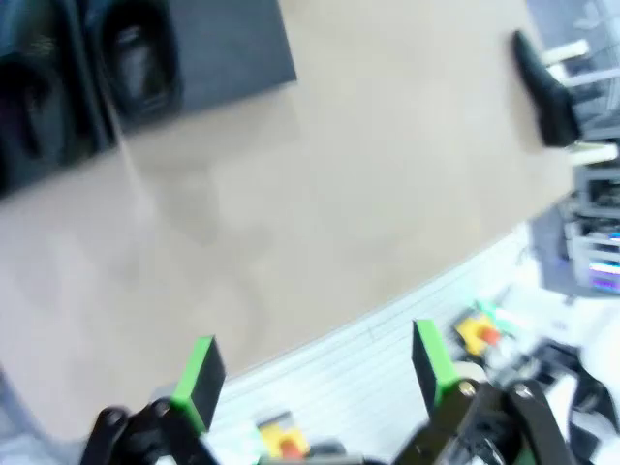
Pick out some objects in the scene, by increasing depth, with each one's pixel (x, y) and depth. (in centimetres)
- black shoe: [133, 45]; 29.9 cm
- black shoe: [558, 126]; 57.2 cm
- yellow plastic part: [273, 434]; 59.2 cm
- yellow plastic part: [470, 329]; 72.5 cm

